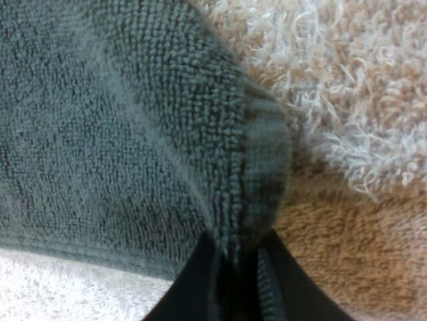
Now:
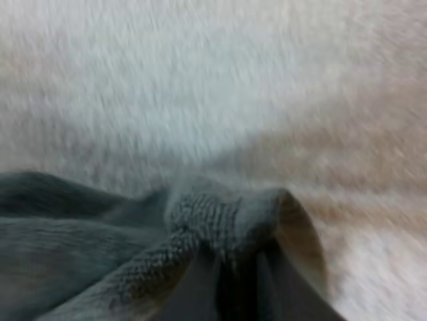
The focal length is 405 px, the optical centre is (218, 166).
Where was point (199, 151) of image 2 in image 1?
out of view
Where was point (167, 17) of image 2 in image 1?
out of view
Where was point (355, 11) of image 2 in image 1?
out of view
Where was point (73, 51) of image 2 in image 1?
out of view
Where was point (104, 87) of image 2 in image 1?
out of view
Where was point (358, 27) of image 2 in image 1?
out of view
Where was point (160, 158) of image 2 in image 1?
out of view
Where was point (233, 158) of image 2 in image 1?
out of view
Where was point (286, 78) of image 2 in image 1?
out of view
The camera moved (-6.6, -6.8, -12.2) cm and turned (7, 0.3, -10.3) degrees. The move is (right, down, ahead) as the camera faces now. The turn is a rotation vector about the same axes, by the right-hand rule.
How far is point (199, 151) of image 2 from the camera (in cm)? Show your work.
Match in image 1: out of view, so can't triangulate
Depth ≈ 29.5 cm
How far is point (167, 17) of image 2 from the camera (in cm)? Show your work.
Match in image 1: out of view, so can't triangulate
Depth ≈ 29.8 cm
